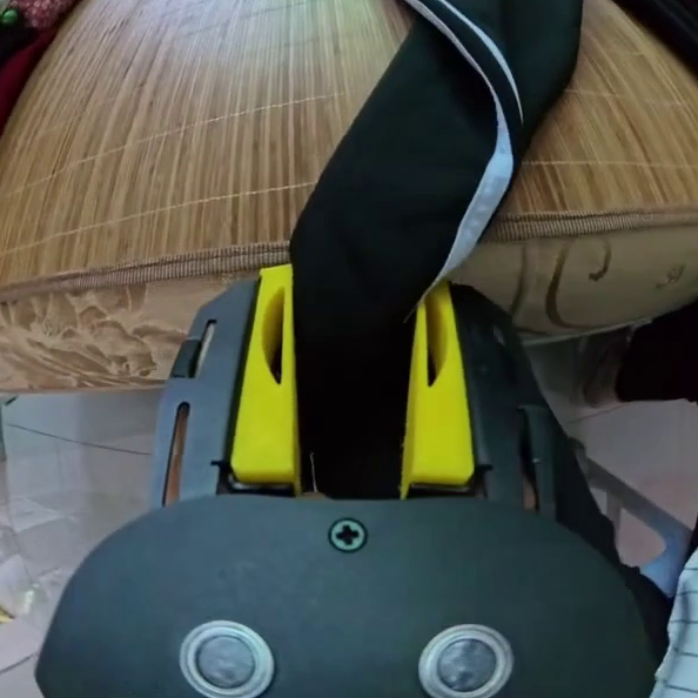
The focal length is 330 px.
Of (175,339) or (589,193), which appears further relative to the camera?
(175,339)

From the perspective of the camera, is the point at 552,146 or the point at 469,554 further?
the point at 552,146

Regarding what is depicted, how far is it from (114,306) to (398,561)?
264mm

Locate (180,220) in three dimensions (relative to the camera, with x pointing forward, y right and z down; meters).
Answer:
(0.200, -0.118, -0.085)

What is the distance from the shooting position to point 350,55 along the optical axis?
20.0 cm

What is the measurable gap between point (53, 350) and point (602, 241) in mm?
497

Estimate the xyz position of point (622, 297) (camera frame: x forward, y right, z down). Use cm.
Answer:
(23.1, 24.0, -3.2)

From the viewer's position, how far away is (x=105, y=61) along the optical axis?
0.227 meters

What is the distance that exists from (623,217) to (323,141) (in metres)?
0.227

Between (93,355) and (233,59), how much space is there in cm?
30.9

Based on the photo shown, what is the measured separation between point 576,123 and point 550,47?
73 mm

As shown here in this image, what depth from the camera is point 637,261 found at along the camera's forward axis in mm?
199

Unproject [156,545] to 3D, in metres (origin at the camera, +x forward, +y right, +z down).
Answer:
(0.051, -0.034, 0.038)

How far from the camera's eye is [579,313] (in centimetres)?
24.3

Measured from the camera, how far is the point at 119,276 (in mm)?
204

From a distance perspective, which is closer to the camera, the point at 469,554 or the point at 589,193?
the point at 469,554

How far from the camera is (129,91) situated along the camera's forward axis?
21.7 cm

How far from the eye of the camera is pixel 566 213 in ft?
0.595

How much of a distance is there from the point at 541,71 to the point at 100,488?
138.1 cm

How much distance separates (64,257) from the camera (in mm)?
207

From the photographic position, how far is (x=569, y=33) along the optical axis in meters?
0.167
